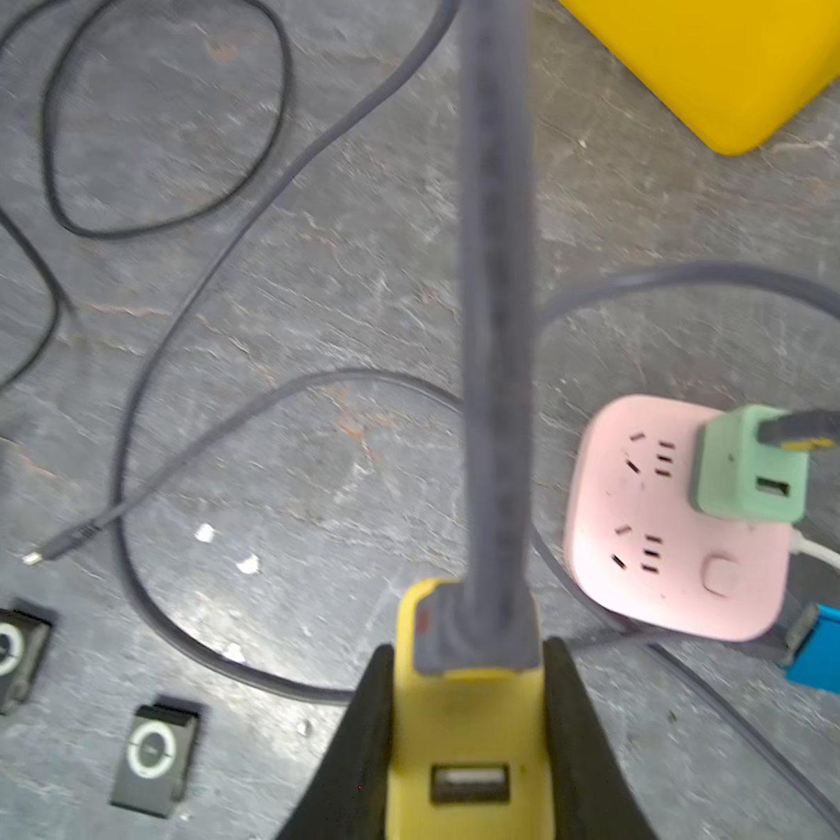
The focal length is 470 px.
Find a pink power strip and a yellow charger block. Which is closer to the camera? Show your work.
Pink power strip: at (683, 570), depth: about 21.3 cm
Yellow charger block: at (468, 722), depth: about 7.7 cm
Comparison: 7.7 < 21.3
Answer: yellow charger block
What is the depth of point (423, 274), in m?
0.281
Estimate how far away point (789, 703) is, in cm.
22.9
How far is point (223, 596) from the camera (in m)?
0.249
